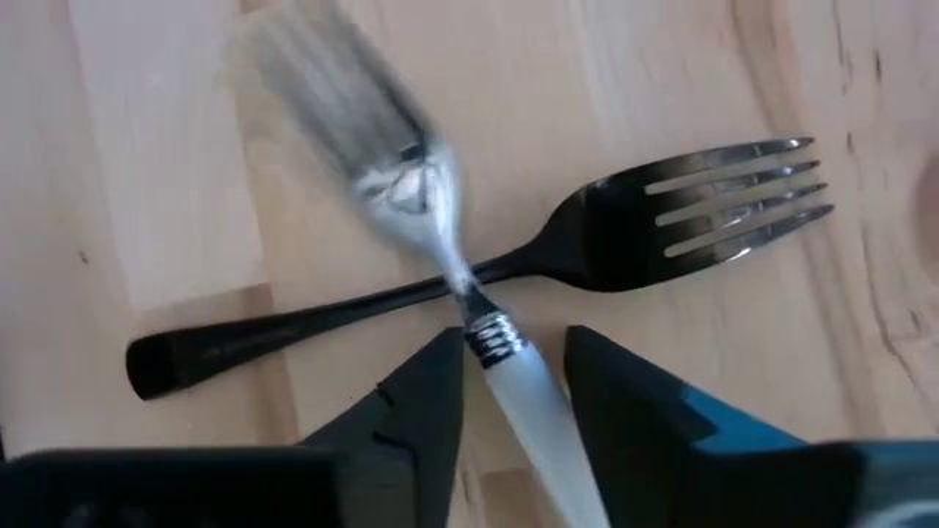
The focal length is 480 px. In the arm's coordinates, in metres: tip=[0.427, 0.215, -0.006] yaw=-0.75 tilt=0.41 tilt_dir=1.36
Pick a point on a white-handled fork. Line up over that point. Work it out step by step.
White-handled fork: pixel (515, 389)
Where the gripper would land: (524, 345)
Gap right in the picture ~ -0.001 m
Gap up in the picture ~ -0.006 m
Picture right, in the arm's axes = (cos(yaw), sin(yaw)) = (cos(-0.75), sin(-0.75)) = (0.732, -0.682)
Picture up, in the arm's axes = (-sin(yaw), cos(yaw)) = (0.682, 0.732)
Move = gap right * picture right + gap up * picture up = -0.001 * (0.732, -0.682) + (-0.006) * (0.682, 0.732) = (-0.005, -0.004) m
New position = tip + move = (0.427, 0.215) + (-0.005, -0.004) = (0.422, 0.211) m
Length of the move = sqrt((-0.005)**2 + (-0.004)**2) = 0.006 m
Already lined up (within 0.02 m)? 0.006 < 0.02, so yes
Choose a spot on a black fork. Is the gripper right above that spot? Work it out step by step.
Black fork: pixel (338, 323)
Where the gripper would land: (524, 345)
Gap right in the picture ~ -0.044 m
Gap up in the picture ~ 0.004 m
Picture right, in the arm's axes = (cos(yaw), sin(yaw)) = (cos(-0.75), sin(-0.75)) = (0.732, -0.682)
Picture up, in the arm's axes = (-sin(yaw), cos(yaw)) = (0.682, 0.732)
Move = gap right * picture right + gap up * picture up = -0.044 * (0.732, -0.682) + 0.004 * (0.682, 0.732) = (-0.029, 0.033) m
New position = tip + move = (0.427, 0.215) + (-0.029, 0.033) = (0.398, 0.248) m
Length of the move = sqrt((-0.029)**2 + 0.033**2) = 0.044 m
Lined up (within 0.02 m)? 0.044 >= 0.02, so no
